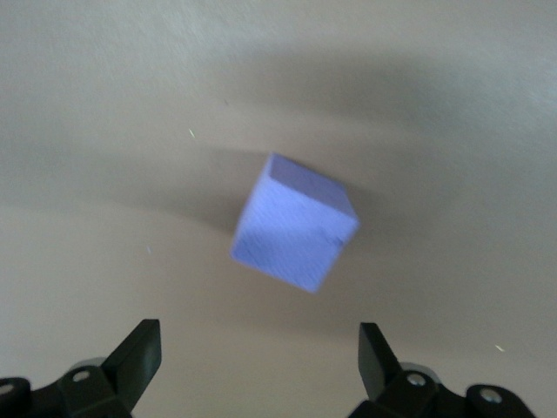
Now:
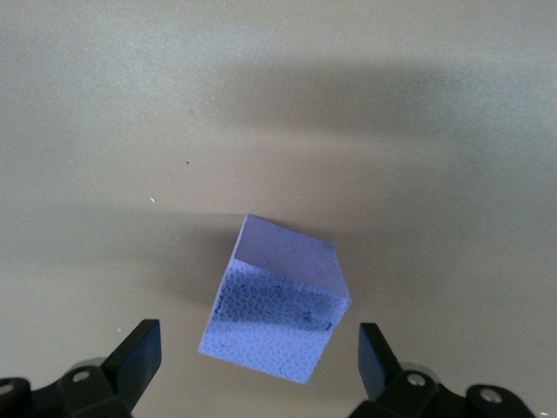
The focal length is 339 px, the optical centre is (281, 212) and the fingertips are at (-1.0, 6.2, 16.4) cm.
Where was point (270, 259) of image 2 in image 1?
[293, 183]
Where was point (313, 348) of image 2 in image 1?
[323, 260]
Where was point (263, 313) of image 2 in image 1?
[286, 225]
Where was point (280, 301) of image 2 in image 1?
[301, 216]
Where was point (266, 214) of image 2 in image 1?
[288, 154]
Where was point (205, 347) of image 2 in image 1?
[235, 253]
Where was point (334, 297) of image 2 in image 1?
[345, 217]
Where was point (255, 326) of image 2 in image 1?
[277, 236]
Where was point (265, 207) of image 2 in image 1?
[288, 148]
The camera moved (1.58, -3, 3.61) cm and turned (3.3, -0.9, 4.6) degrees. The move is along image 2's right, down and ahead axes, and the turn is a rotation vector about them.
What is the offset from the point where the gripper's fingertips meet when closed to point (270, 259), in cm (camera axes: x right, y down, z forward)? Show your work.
In image 1: (293, 183)
Lens distortion: small
Without the rotation = (293, 183) rotated by (-3.3, 0.9, -4.6) degrees = (297, 201)
Parallax in y = 201 - 259 = -58 px
Pixels from centre = 201 - 212 = -11 px
Depth = (focal length * move down - pixels from centre * move ahead) / parallax = (339 * (-3) - (-11) * 3.61) / (-58) = (-1017 - (-39.71)) / (-58) = -977.29 / (-58) = 16.8 cm
Right of the camera = (x - centre x) * depth / focal length = (270 - 281) * 16.8 / 339 = -0.5 cm
Down from the camera = (y - centre y) * depth / focal length = (259 - 212) * 16.8 / 339 = 2.3 cm
Offset = (right, down, depth) - fingertips = (-0.5, 2.3, 16.8) - (-1.0, 6.2, 16.4) = (0.5, -3.9, 0.4) cm
Is that point where the fingertips would close? no
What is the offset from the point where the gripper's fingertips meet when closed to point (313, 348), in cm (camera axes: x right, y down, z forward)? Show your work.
In image 1: (323, 260)
Lens distortion: small
Without the rotation = (323, 260) rotated by (-3.3, 0.9, -4.6) degrees = (333, 276)
Parallax in y = 276 - 348 = -72 px
Pixels from centre = 276 - 212 = 64 px
Depth = (focal length * move down - pixels from centre * move ahead) / parallax = (339 * (-3) - 64 * 3.61) / (-72) = (-1017 - 231.04) / (-72) = -1248.04 / (-72) = 17.3 cm
Right of the camera = (x - centre x) * depth / focal length = (313 - 281) * 17.3 / 339 = 1.6 cm
Down from the camera = (y - centre y) * depth / focal length = (348 - 212) * 17.3 / 339 = 6.9 cm
Offset = (right, down, depth) - fingertips = (1.6, 6.9, 17.3) - (-1.0, 6.2, 16.4) = (2.6, 0.7, 0.9) cm
Is that point where the fingertips would close? maybe
